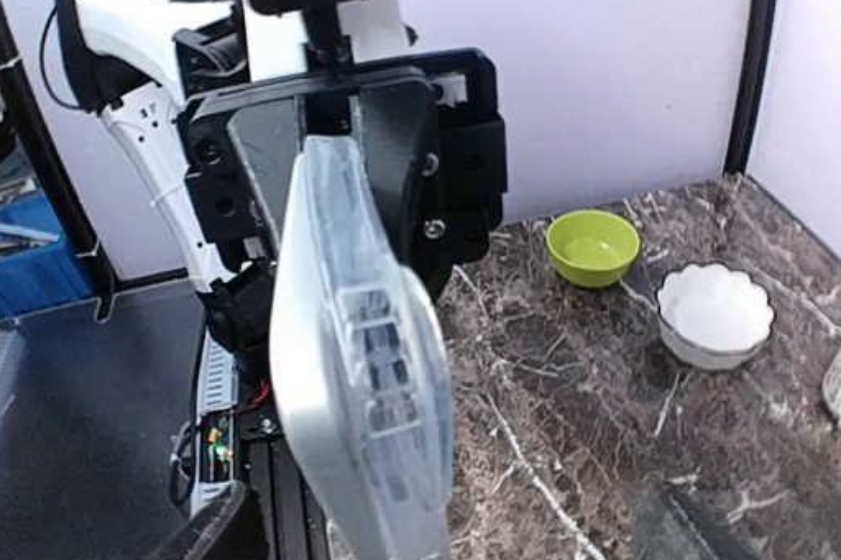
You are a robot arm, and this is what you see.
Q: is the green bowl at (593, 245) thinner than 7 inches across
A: yep
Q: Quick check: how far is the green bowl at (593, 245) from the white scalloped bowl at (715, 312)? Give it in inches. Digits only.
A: 7.0
